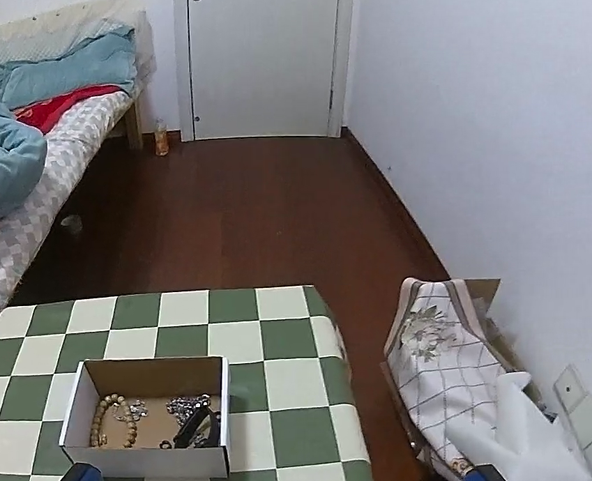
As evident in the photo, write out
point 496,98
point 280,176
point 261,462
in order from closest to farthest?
point 261,462 < point 496,98 < point 280,176

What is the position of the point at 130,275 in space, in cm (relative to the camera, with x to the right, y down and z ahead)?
(-57.1, 10.5, 141.5)

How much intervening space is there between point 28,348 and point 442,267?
1.270m

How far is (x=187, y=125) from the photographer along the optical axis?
242.5 centimetres

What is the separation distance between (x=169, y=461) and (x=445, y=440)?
56.6cm

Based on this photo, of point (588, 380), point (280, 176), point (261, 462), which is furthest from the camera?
point (280, 176)

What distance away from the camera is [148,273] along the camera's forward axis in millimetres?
1430

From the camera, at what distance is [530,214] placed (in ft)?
3.078

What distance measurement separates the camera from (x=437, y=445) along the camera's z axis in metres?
0.727

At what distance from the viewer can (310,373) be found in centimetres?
55.1

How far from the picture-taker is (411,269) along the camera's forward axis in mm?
1537

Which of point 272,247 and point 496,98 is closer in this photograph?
point 496,98

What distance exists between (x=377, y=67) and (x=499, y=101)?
1.039m

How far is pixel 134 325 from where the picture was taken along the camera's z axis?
0.608 meters

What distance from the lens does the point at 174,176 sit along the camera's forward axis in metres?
2.084

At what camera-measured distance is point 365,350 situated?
1.188 m

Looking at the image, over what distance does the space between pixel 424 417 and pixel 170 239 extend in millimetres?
1168

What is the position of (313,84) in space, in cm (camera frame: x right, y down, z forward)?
(10.4, -92.4, 240.1)

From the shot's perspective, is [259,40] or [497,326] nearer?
[497,326]

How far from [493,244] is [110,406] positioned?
1.027 metres

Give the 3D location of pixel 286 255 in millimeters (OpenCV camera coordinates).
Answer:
(-33, 54, 1553)

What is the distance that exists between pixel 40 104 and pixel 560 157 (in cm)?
192.6

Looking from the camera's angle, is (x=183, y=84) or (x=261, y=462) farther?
(x=183, y=84)
